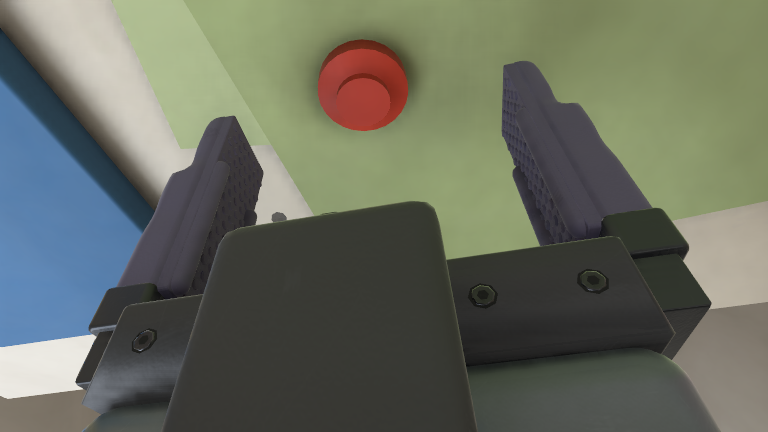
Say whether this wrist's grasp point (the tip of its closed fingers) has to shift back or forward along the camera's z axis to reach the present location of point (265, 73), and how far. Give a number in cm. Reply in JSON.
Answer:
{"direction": "forward", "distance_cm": 2.0}

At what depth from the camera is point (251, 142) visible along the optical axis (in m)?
0.20

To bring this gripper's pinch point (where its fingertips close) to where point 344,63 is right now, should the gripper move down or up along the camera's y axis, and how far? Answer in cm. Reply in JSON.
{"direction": "up", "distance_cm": 2.5}

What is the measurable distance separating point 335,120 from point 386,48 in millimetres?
37

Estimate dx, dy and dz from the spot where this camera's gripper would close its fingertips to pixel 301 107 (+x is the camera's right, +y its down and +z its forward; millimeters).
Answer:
(-33, -14, 33)

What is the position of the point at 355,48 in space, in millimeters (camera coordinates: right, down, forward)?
(-11, -65, 161)

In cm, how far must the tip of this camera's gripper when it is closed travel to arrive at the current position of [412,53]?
4.0

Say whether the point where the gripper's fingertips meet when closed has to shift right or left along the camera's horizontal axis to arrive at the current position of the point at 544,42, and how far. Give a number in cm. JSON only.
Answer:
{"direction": "right", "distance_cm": 7.0}

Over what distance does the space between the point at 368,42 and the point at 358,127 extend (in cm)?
3.6

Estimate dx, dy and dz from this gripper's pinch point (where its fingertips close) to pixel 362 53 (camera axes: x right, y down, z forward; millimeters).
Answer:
(-4, -29, 7)

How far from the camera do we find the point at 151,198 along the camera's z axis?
230mm

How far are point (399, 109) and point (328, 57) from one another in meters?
0.04

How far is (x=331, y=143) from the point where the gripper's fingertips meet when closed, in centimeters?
5.2

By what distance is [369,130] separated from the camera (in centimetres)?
19.8

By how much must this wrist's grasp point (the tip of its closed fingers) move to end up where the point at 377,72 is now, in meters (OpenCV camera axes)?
(0.002, -0.022, 0.010)

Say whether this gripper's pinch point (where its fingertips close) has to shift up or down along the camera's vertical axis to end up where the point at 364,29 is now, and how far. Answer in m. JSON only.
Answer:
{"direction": "up", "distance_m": 0.039}

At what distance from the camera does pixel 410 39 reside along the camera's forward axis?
0.17 meters

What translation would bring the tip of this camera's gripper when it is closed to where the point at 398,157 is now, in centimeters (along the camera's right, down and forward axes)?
(1.2, 0.5, 5.6)

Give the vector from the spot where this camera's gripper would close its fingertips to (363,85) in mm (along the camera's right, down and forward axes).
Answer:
(-4, -17, 9)

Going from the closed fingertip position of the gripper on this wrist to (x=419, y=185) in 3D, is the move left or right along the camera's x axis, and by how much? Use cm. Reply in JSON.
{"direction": "right", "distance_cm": 2.4}
